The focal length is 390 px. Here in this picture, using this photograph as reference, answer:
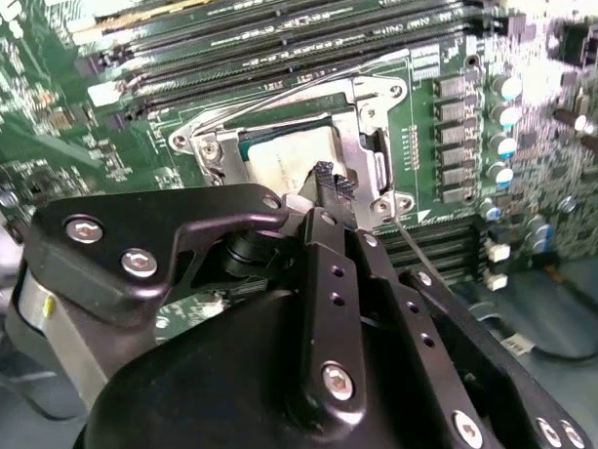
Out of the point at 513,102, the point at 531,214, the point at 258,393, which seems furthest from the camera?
the point at 531,214

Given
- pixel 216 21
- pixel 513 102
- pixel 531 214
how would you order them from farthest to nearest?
pixel 531 214
pixel 513 102
pixel 216 21

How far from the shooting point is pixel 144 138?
16.5 centimetres

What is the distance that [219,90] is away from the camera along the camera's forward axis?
0.503 ft

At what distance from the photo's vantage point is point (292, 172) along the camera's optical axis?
0.554 ft

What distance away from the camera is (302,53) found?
14.8 cm

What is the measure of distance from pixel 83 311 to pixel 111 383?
0.063ft

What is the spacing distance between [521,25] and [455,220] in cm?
9.4

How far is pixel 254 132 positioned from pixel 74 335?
0.115 meters

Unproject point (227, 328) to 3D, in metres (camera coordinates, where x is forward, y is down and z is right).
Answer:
(0.072, 0.019, -0.013)

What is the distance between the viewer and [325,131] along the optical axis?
0.159m

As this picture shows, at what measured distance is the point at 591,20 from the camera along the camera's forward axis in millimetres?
146

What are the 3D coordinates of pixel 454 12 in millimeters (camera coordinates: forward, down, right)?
(143, -79, 58)

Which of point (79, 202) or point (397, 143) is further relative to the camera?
point (397, 143)

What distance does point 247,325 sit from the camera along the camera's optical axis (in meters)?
0.075

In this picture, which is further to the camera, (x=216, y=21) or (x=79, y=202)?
(x=216, y=21)

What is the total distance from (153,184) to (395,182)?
0.113 m

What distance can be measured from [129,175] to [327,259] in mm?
120

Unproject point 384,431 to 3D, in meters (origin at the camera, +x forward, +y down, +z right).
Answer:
(0.066, 0.035, 0.015)

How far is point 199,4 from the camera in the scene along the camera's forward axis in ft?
0.447

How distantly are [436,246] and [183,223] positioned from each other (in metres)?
0.153

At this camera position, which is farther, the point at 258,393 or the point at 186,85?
the point at 186,85

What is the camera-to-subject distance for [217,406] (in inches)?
2.28
